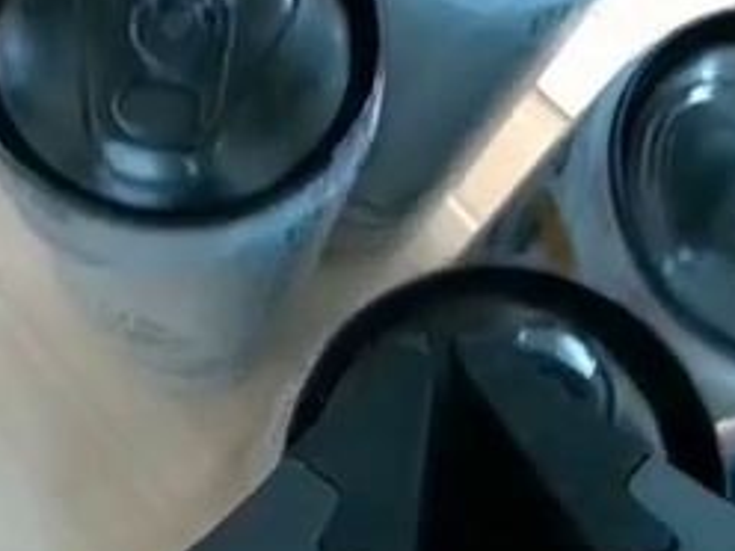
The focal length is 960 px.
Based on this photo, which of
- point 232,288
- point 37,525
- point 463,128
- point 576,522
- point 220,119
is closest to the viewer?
point 576,522

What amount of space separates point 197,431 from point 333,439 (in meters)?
0.191

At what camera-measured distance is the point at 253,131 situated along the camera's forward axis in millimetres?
121

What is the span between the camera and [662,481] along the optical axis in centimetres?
7.2

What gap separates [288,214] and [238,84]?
0.058 ft

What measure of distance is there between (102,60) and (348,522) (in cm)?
7.7

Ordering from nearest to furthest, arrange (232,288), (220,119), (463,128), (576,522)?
(576,522) < (220,119) < (232,288) < (463,128)

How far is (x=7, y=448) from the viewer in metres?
0.254

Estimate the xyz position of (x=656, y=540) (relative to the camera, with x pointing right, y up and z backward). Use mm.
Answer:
(19, -17, -63)

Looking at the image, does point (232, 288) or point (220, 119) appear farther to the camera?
point (232, 288)

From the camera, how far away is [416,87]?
0.157 meters

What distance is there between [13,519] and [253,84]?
0.173 metres

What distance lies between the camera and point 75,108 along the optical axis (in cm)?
11.9

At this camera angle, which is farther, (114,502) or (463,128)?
(114,502)

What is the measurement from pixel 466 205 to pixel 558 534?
25.5 cm

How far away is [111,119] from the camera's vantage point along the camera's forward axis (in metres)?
0.119

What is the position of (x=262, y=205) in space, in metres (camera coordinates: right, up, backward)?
(-0.013, 0.009, -0.119)

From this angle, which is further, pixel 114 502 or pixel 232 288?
pixel 114 502

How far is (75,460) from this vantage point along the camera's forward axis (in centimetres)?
25.6

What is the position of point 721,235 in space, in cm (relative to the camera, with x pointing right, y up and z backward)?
(4.7, 0.5, -12.8)

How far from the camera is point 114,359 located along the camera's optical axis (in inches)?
10.33

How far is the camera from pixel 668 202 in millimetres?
128

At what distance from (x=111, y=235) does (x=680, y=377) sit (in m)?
0.072
